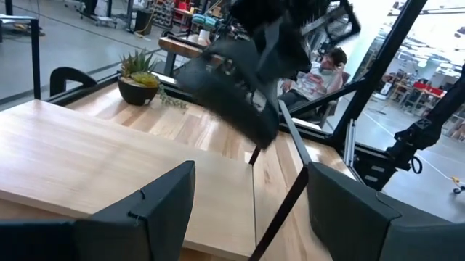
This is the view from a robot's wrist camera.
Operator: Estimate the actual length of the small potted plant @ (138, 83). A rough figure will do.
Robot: 15 cm
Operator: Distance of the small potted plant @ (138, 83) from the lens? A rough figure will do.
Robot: 59 cm
